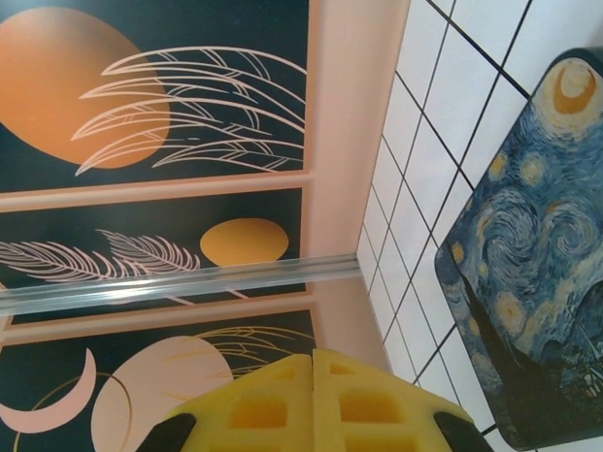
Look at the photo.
The extra depth of the spot at [267, 329] over the spot at [509, 251] is 586 millimetres.
Of the two, the spot at [340, 114] and the spot at [92, 31], the one nearest the camera is the spot at [92, 31].
The z-distance from the camera to the spot at [142, 167] is 609 millimetres.
The 3D distance between the spot at [142, 167] and the spot at [92, 31] comes to 207 millimetres.
The depth of the spot at [554, 220] is 163 millimetres.
